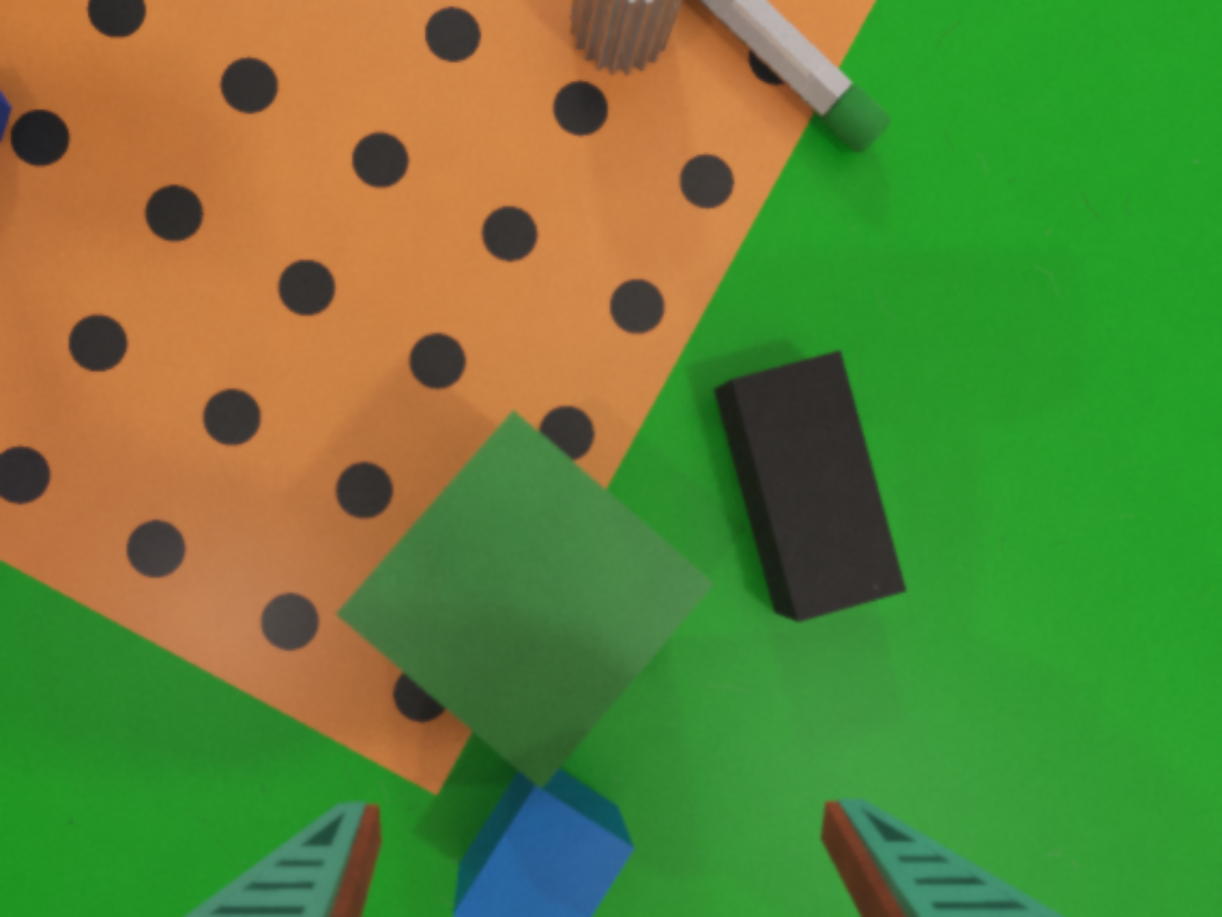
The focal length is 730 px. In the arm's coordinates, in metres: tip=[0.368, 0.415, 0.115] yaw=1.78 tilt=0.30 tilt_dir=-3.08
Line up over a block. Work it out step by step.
Block: pixel (542, 868)
Spot straight below the gripper: (571, 726)
Offset right in the image ≈ -0.008 m
Offset up in the image ≈ -0.021 m
Image right, in the arm's axes = (cos(yaw), sin(yaw)) = (cos(1.78), sin(1.78)) = (-0.208, 0.978)
Image up, in the arm's axes = (-sin(yaw), cos(yaw)) = (-0.978, -0.208)
Move = offset right * image right + offset up * image up = -0.008 * (-0.208, 0.978) + (-0.021) * (-0.978, -0.208) = (0.022, -0.003) m
Goal = tip + move = (0.368, 0.415) + (0.022, -0.003) = (0.390, 0.412) m
Length of the move = sqrt(0.022^2 + (-0.003)^2) = 0.022 m
Already lined up (within 0.02 m)? 0.022 >= 0.02, so no
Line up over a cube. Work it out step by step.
Cube: pixel (525, 600)
Spot straight below the gripper: (571, 726)
Offset right in the image ≈ -0.011 m
Offset up in the image ≈ 0.033 m
Image right, in the arm's axes = (cos(yaw), sin(yaw)) = (cos(1.78), sin(1.78)) = (-0.208, 0.978)
Image up, in the arm's axes = (-sin(yaw), cos(yaw)) = (-0.978, -0.208)
Move = offset right * image right + offset up * image up = -0.011 * (-0.208, 0.978) + 0.033 * (-0.978, -0.208) = (-0.030, -0.018) m
Goal = tip + move = (0.368, 0.415) + (-0.030, -0.018) = (0.338, 0.397) m
Length of the move = sqrt((-0.030)^2 + (-0.018)^2) = 0.035 m
Already lined up (within 0.02 m)? 0.035 >= 0.02, so no
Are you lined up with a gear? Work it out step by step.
Gear: pixel (626, 18)
Spot straight below the gripper: (571, 726)
Offset right in the image ≈ 0.010 m
Offset up in the image ≈ 0.142 m
Image right, in the arm's axes = (cos(yaw), sin(yaw)) = (cos(1.78), sin(1.78)) = (-0.208, 0.978)
Image up, in the arm's axes = (-sin(yaw), cos(yaw)) = (-0.978, -0.208)
Move = offset right * image right + offset up * image up = 0.010 * (-0.208, 0.978) + 0.142 * (-0.978, -0.208) = (-0.141, -0.020) m
Goal = tip + move = (0.368, 0.415) + (-0.141, -0.020) = (0.227, 0.395) m
Length of the move = sqrt((-0.141)^2 + (-0.020)^2) = 0.142 m
Lined up (within 0.02 m)? 0.142 >= 0.02, so no
